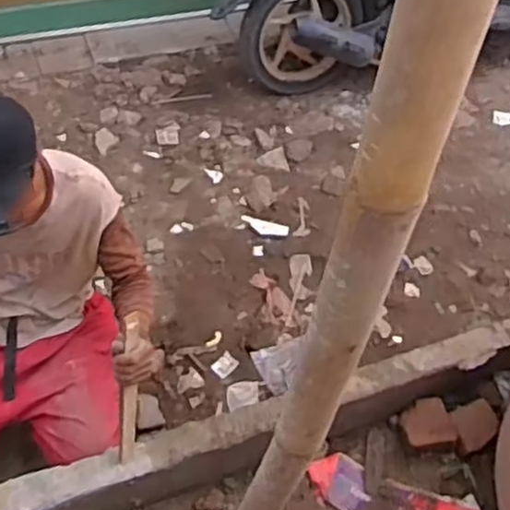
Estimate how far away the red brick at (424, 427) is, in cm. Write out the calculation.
Edge pixels: (397, 423), (455, 423)
Actual size: about 13.3 cm
Size in the image = 455 - 397 = 58 px
Focal length: about 730 px
Depth = focal length * actual size / size in the image = 730 * 13.3 / 58 = 167.4 cm
